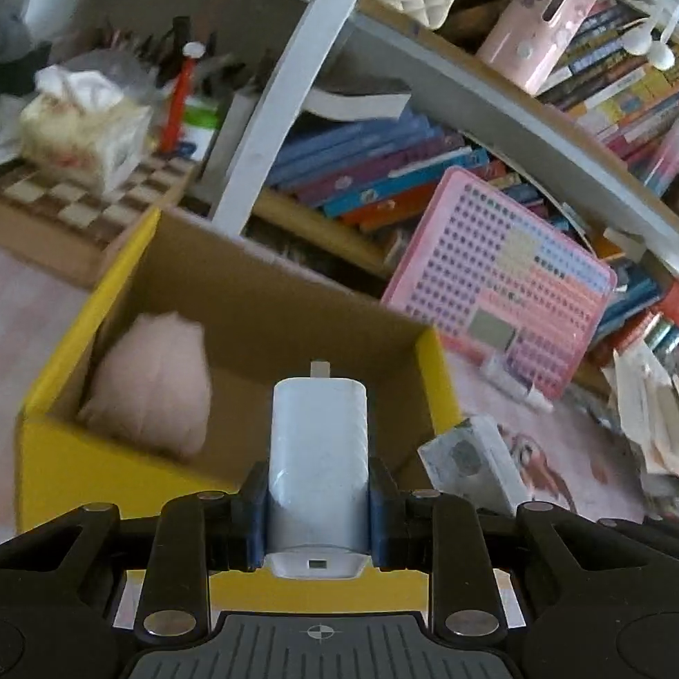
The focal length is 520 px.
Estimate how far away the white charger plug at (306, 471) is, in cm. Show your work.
Real size ~ 2.4 cm
Opposite edges: (268, 471), (369, 471)
Apparent size = 369 - 268 = 101 px
Depth = focal length * real size / apparent size = 520 * 2.4 / 101 = 12.4 cm
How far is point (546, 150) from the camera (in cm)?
76.6
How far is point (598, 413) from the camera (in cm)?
74.7
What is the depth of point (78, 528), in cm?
8.0
